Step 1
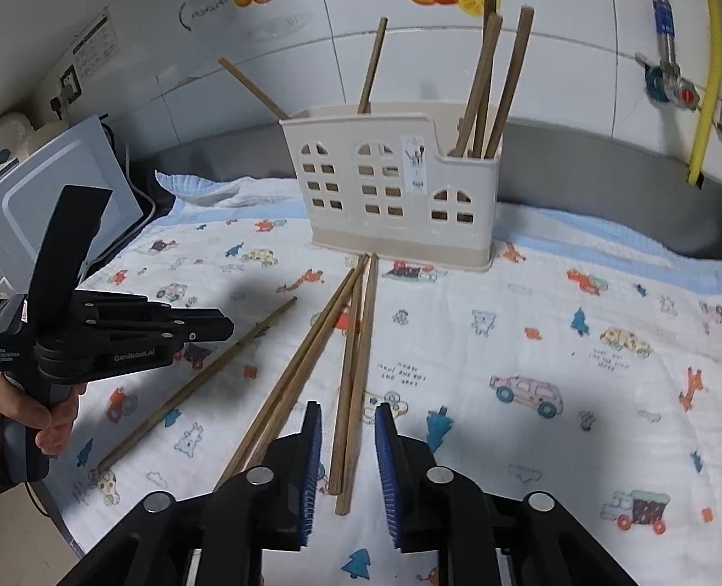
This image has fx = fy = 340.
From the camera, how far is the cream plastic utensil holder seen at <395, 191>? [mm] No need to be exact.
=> 279 mm
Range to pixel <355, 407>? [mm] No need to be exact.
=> 213 mm
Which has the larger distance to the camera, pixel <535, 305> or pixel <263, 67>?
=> pixel <263, 67>
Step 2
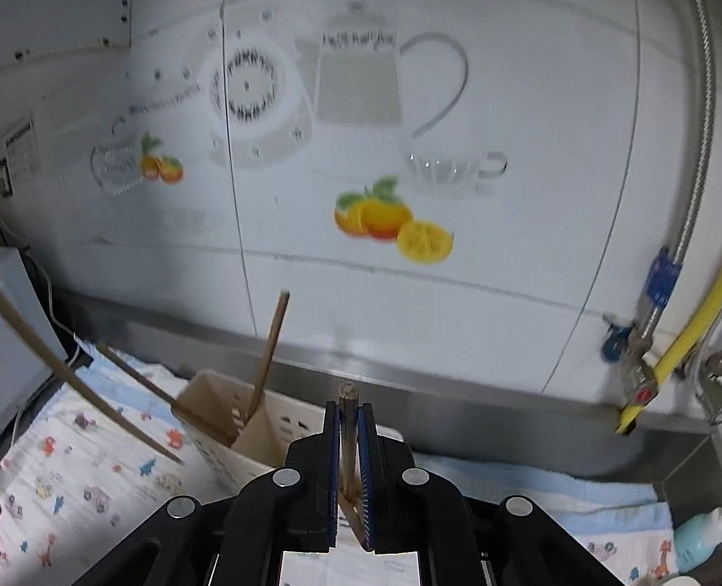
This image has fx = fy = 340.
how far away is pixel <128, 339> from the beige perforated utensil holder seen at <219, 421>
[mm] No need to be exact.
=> 263 mm
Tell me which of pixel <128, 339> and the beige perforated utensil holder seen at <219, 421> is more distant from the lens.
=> pixel <128, 339>
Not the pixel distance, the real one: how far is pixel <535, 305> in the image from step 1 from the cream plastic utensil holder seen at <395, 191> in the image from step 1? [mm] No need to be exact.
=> 154 mm
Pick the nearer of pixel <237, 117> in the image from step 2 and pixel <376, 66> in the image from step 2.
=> pixel <376, 66> in the image from step 2
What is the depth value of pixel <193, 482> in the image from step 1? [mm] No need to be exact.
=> 185 mm
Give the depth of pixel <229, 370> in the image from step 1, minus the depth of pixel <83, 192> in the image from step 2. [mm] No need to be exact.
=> -79 mm
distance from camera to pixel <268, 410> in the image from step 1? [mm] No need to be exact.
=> 221 mm
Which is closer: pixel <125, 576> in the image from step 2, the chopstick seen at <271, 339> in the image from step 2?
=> pixel <125, 576> in the image from step 2
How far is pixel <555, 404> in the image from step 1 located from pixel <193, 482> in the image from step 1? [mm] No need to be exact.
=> 256 mm
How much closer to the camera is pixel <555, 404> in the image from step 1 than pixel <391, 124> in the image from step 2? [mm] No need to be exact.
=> 35 mm
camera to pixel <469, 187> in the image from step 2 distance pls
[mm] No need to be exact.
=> 238 mm
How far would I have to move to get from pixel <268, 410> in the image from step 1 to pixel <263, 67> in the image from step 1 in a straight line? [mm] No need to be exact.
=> 429 mm
